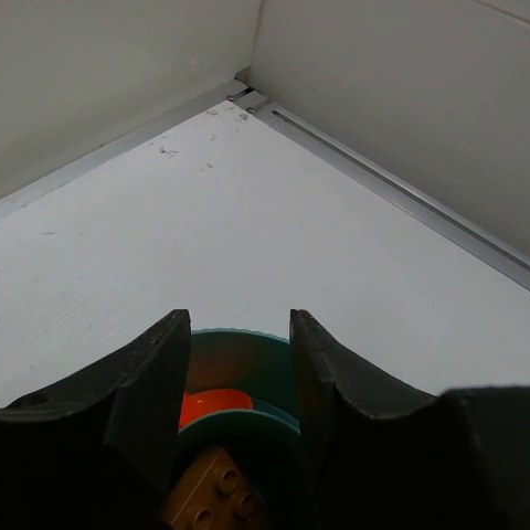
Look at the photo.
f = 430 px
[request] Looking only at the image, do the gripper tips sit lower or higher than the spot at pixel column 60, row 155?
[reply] Lower.
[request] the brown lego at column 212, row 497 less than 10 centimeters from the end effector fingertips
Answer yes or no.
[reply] Yes.
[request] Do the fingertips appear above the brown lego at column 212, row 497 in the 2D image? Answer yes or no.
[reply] Yes.
